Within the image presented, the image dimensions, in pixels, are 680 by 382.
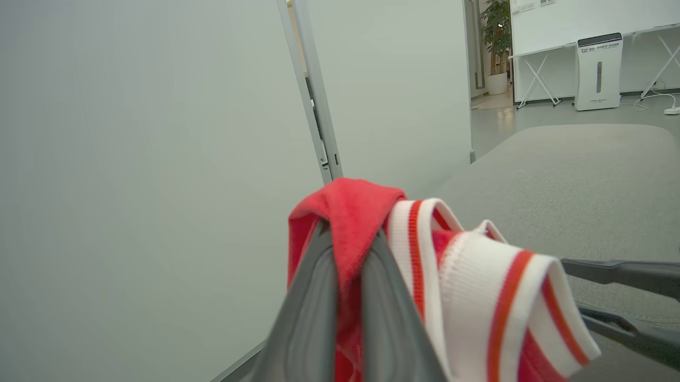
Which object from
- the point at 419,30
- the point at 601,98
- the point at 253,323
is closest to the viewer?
the point at 253,323

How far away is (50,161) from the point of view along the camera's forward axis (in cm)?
41.7

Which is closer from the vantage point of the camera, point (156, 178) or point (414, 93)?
point (156, 178)

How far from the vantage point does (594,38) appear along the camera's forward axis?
253.8 centimetres

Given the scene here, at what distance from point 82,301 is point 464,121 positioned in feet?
5.005

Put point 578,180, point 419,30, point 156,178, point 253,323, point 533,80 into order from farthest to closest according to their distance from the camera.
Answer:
point 533,80 → point 419,30 → point 253,323 → point 578,180 → point 156,178

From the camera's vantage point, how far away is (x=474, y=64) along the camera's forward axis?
14.495 feet

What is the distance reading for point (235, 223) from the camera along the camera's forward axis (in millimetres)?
640

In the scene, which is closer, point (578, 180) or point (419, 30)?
point (578, 180)

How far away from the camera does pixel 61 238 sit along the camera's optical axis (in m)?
0.436

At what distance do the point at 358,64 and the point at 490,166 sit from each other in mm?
528

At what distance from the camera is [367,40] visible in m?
0.857

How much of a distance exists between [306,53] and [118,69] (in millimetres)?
438

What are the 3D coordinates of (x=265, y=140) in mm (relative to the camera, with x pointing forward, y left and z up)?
(670, 192, 111)

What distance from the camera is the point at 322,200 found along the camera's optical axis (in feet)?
0.310

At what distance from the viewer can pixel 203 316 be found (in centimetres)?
60.9

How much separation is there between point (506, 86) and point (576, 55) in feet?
5.195

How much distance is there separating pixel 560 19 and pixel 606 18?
0.428 metres

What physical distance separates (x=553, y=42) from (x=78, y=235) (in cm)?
431.8

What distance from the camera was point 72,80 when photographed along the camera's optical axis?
42.2 centimetres

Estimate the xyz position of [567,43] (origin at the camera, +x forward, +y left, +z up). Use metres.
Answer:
(2.882, -2.633, 1.637)

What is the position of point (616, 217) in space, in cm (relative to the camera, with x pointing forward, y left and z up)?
(45.1, -50.4, -6.2)
